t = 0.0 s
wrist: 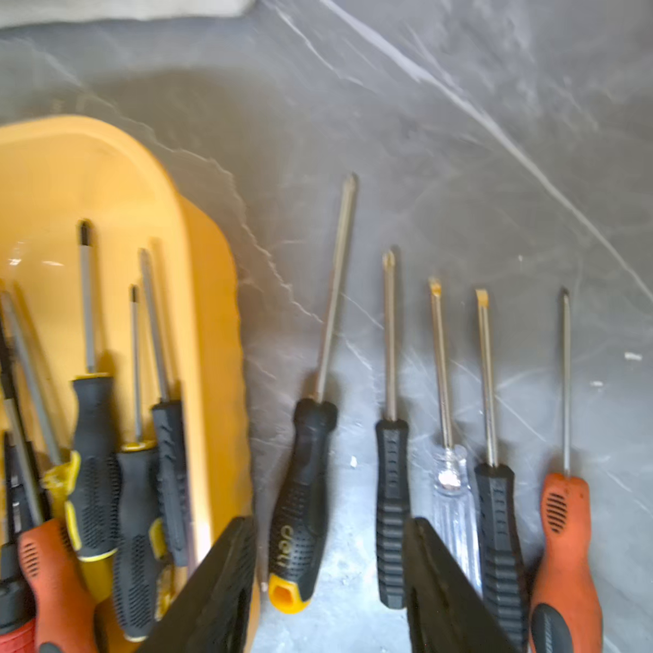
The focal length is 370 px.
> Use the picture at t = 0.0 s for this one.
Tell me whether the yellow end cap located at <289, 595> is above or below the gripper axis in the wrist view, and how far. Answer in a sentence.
In tool coordinates, the vertical delta from the gripper's pointing axis to the yellow end cap located at <289, 595> is 0.080 m down.
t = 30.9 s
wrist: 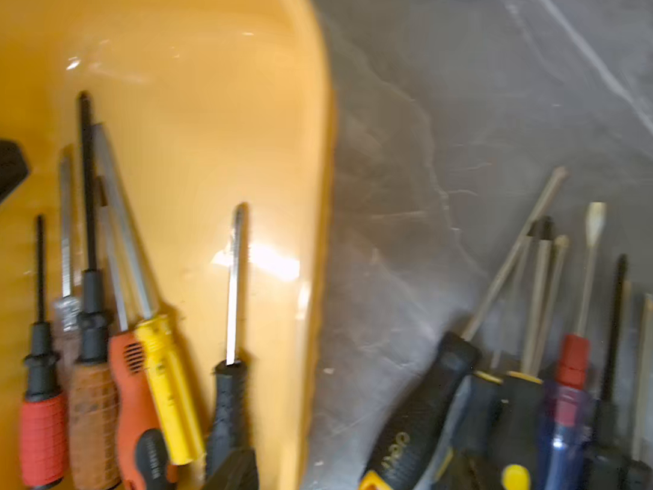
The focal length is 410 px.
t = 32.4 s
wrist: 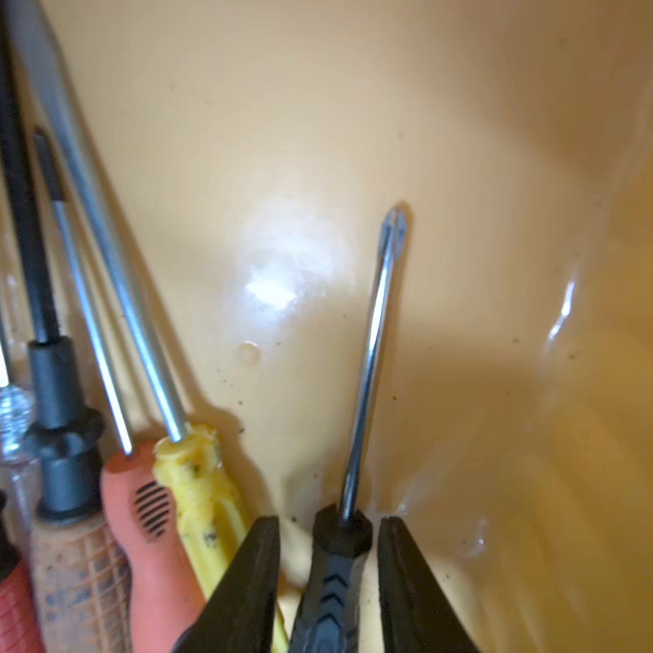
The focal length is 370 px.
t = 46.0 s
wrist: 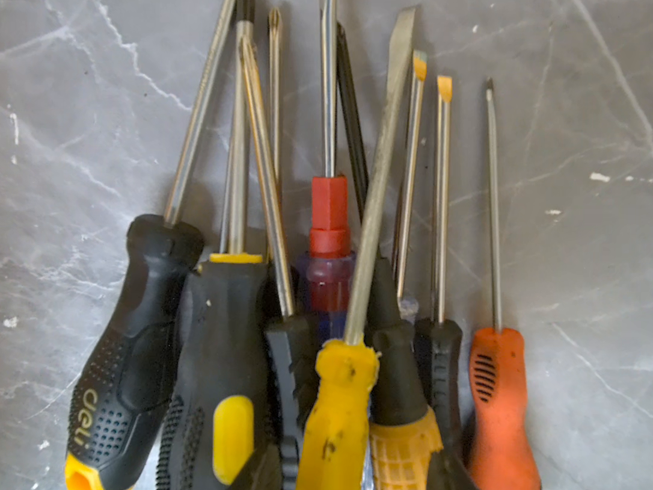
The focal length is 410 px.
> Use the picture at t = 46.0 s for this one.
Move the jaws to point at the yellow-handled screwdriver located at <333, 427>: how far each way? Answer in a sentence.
Lining up the fingers on the yellow-handled screwdriver located at <333, 427> means moving them 0.002 m left and 0.009 m up.
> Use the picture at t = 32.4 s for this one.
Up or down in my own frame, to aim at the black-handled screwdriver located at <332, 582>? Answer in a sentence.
Going by the hand-eye camera, the hand must shift toward the black-handled screwdriver located at <332, 582> down.
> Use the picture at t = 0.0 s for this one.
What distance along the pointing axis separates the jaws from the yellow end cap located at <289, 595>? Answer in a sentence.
Counting only the direction the gripper points, the yellow end cap located at <289, 595> is ahead of the jaw tips by 0.031 m.
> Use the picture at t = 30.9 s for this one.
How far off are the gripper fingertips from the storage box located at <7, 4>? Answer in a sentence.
The storage box located at <7, 4> is located 0.208 m from the end effector's fingertips.
